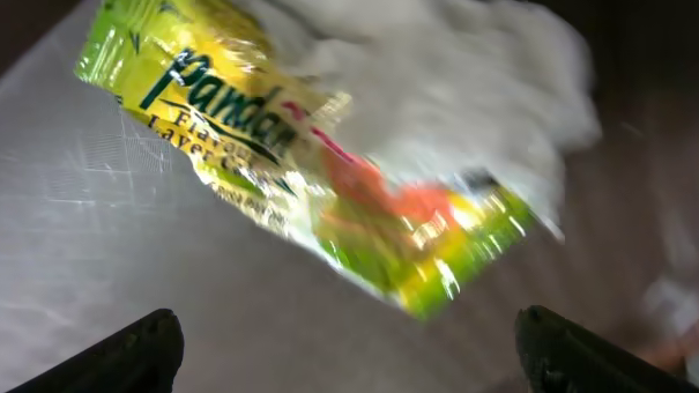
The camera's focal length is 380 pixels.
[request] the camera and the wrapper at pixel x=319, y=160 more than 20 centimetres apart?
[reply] no
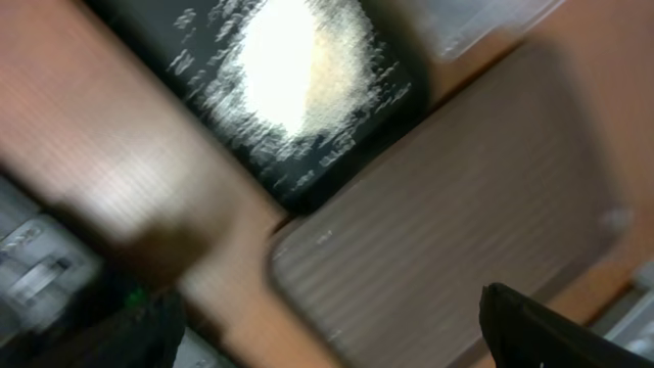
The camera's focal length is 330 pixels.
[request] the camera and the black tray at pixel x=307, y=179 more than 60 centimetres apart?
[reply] no
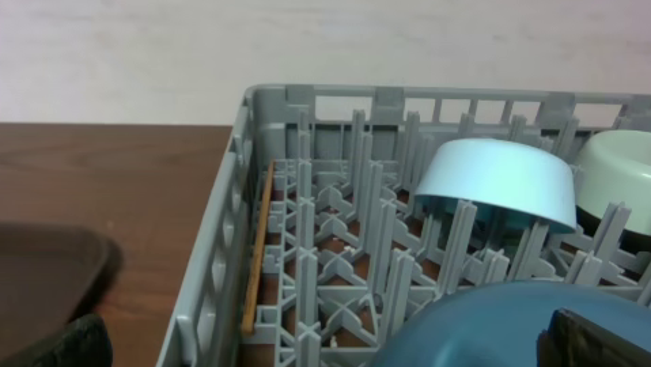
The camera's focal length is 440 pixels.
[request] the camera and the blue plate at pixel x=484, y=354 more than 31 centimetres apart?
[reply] no
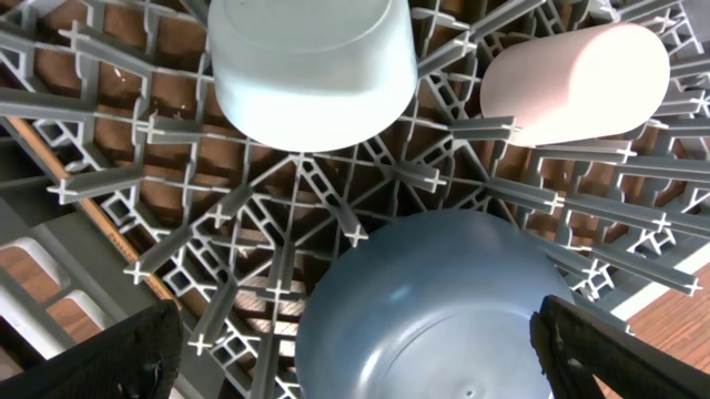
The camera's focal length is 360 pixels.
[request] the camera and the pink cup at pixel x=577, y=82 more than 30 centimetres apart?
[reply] no
